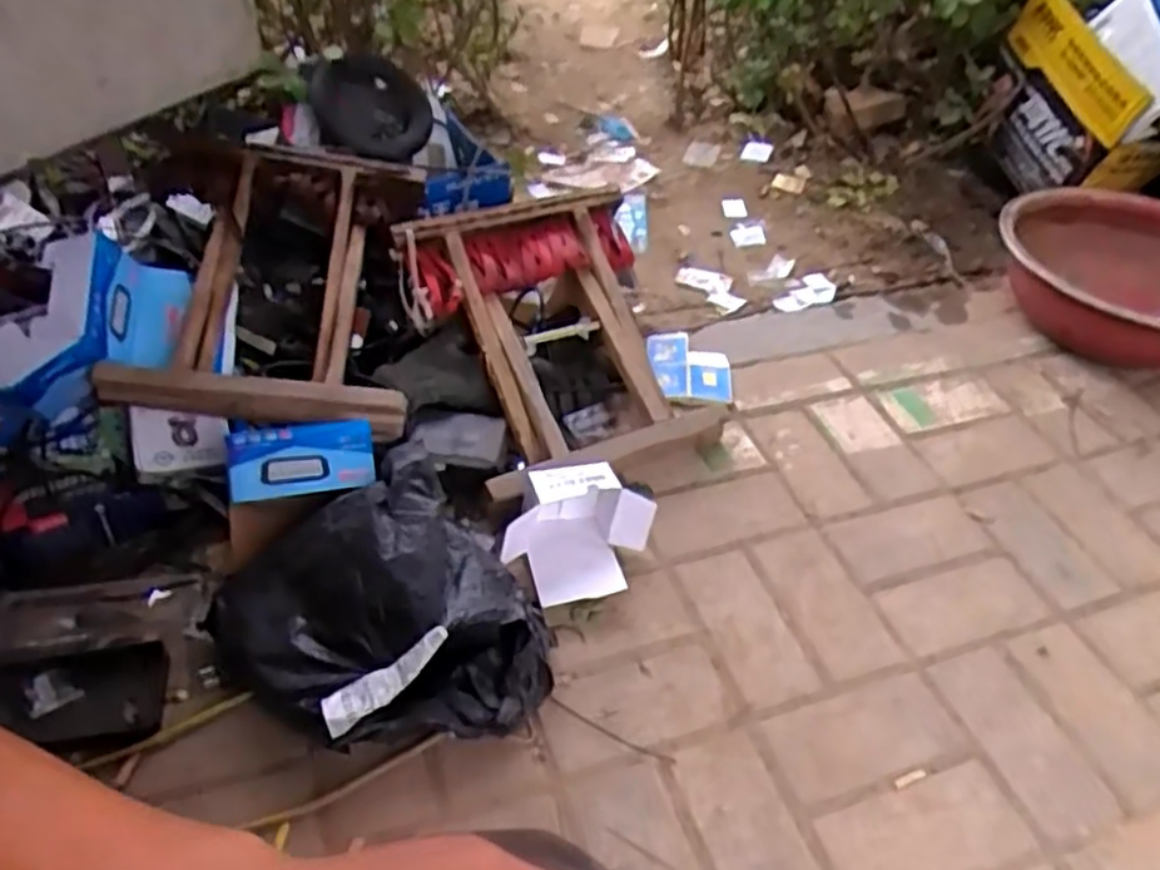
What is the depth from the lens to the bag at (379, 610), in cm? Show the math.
Edge pixels: (326, 502), (504, 735)
Actual span across the view: about 28.2 cm
Span in the image = sqrt((504 - 326)^2 + (735 - 502)^2) = 293 px
Focal length: about 850 px
Depth = focal length * actual span / span in the image = 850 * 28.2 / 293 = 81.8 cm
